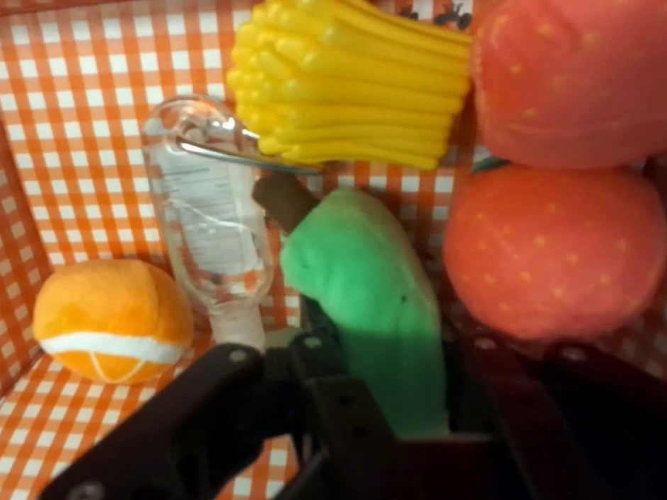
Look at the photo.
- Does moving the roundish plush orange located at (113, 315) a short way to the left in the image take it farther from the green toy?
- yes
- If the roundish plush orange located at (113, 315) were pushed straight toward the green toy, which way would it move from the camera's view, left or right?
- right
